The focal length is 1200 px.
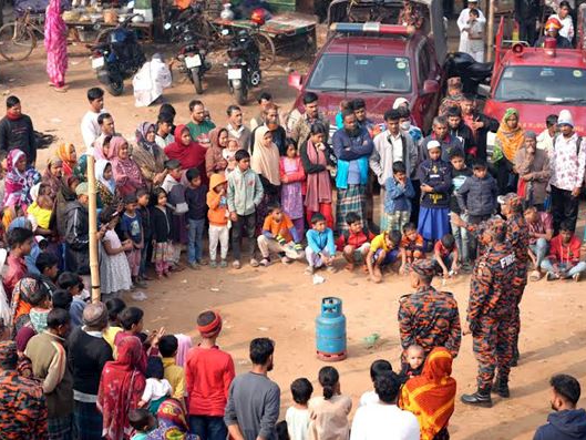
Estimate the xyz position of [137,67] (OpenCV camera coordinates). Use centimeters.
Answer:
(-264, -260, 2045)

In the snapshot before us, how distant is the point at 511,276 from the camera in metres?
10.4

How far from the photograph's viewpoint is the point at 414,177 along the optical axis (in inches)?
569

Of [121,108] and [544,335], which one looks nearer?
[544,335]

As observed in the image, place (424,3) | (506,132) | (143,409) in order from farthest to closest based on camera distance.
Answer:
(424,3)
(506,132)
(143,409)

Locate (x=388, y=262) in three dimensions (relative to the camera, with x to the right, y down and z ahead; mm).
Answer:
(1115, 493, 14003)

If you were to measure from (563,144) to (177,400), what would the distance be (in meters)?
7.32

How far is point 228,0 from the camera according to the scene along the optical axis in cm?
2233

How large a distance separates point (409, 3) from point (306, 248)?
6.84 meters

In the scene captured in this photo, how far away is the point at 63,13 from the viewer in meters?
21.6

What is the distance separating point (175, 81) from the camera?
21.2 m

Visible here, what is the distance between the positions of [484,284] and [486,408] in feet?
4.03

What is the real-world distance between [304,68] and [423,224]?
846cm

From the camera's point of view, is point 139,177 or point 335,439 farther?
point 139,177

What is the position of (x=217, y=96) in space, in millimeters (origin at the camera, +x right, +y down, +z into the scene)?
(-1272, -2078, 20282)

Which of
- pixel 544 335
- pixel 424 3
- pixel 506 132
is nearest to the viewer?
pixel 544 335

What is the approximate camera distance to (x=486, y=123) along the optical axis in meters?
15.1

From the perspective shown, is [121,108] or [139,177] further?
[121,108]

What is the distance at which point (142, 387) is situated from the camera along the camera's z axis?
28.9 feet

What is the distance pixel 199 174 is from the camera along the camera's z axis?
1430cm

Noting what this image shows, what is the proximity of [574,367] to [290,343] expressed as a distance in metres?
2.84

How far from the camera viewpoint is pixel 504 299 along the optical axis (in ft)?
34.5

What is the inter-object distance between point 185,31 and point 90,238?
993cm
